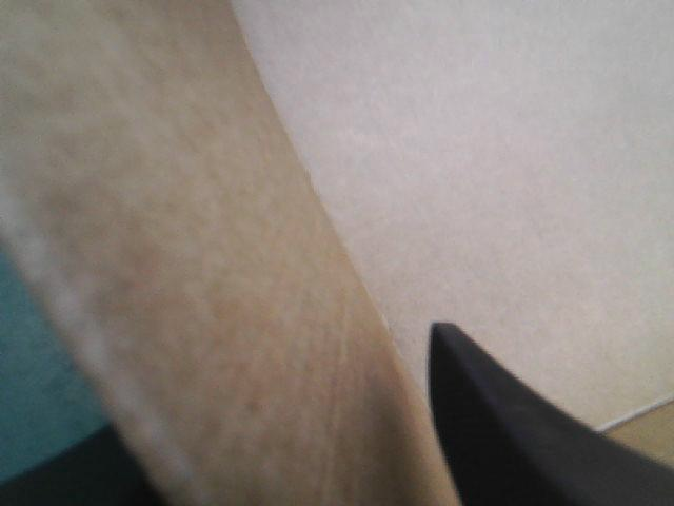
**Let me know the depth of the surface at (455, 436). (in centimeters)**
10.0 cm.

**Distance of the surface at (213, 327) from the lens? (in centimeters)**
7.0 cm.

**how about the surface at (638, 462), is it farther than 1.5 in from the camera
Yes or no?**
Yes.

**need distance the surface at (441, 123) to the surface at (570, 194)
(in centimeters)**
4.4 cm.

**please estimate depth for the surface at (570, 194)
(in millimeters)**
155 mm.

